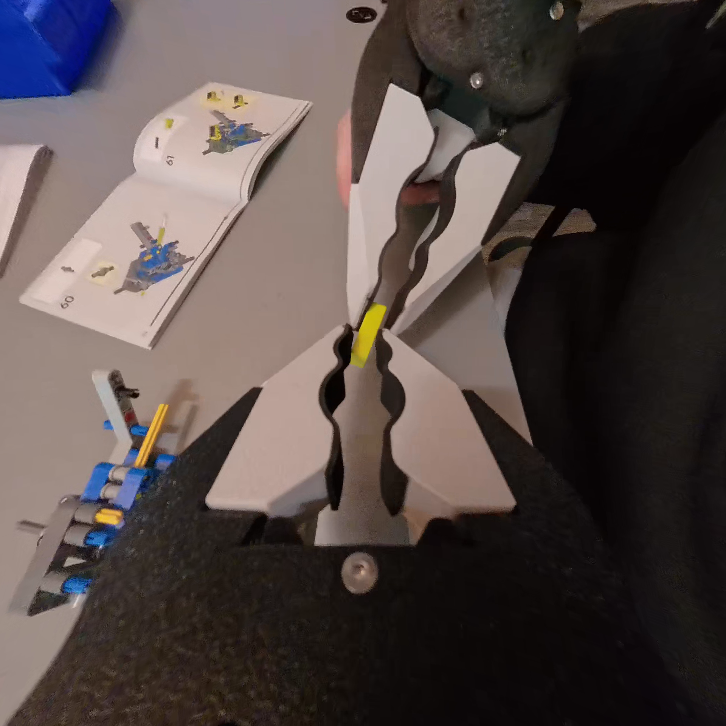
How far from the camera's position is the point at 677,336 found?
142 mm

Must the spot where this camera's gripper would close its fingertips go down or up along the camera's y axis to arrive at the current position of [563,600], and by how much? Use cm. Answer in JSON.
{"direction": "down", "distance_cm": 5.2}

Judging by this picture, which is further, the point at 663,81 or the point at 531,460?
the point at 663,81

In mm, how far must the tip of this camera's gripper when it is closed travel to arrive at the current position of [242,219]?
157

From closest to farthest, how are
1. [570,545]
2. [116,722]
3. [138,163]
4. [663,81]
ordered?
[116,722] < [570,545] < [663,81] < [138,163]

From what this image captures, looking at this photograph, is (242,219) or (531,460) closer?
(531,460)

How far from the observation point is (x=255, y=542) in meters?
0.060

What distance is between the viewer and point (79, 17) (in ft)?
0.955

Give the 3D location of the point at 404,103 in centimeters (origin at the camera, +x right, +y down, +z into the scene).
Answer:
(1.7, -10.8, 12.7)

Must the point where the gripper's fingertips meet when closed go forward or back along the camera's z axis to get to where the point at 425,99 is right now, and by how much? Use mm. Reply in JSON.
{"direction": "back", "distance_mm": 24}

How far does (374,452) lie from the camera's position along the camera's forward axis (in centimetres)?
17.2

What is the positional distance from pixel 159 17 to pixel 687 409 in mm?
596

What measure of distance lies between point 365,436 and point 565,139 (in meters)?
0.242

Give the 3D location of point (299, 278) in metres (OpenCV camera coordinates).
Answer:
(-0.045, -0.059, 0.215)

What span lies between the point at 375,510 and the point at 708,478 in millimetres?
147

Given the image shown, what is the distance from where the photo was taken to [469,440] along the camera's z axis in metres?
0.079

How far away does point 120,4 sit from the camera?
35.7cm

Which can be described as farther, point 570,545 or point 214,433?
point 214,433

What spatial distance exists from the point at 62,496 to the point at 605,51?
1.301 ft

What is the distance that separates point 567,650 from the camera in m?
0.042

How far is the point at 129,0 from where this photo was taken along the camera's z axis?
0.360m

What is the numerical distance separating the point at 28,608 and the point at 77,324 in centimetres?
16.1

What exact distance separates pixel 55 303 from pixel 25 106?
243 mm

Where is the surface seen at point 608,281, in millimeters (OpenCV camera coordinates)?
(158, -53, 196)

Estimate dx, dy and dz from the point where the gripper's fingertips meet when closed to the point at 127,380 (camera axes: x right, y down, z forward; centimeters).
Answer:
(-14.5, 2.5, 3.5)

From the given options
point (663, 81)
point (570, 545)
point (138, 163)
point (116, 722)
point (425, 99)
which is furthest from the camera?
point (138, 163)

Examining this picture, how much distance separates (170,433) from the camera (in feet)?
0.577
